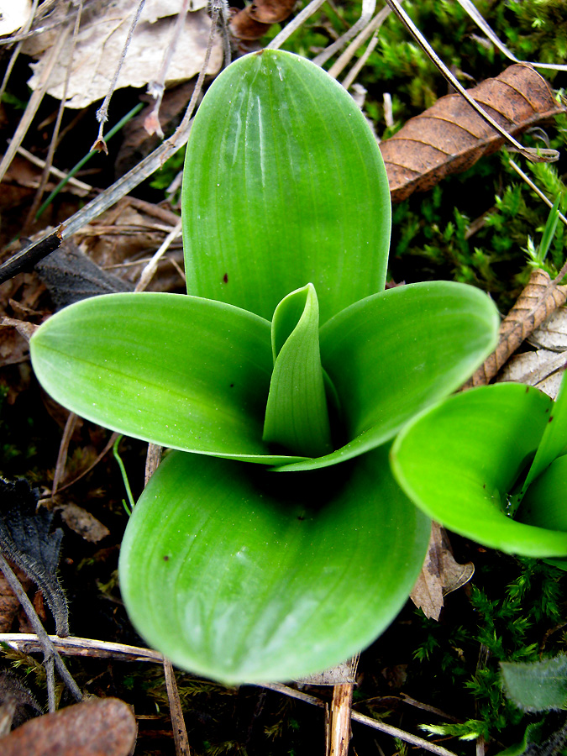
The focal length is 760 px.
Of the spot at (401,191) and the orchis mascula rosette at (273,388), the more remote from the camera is the spot at (401,191).
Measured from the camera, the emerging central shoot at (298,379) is 14.3cm away.
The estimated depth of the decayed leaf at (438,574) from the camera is 16.2cm.
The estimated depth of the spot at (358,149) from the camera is 15.2cm.
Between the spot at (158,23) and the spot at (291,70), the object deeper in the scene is the spot at (158,23).
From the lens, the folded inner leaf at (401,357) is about 13.6cm away.
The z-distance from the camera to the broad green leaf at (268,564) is 13.3cm.
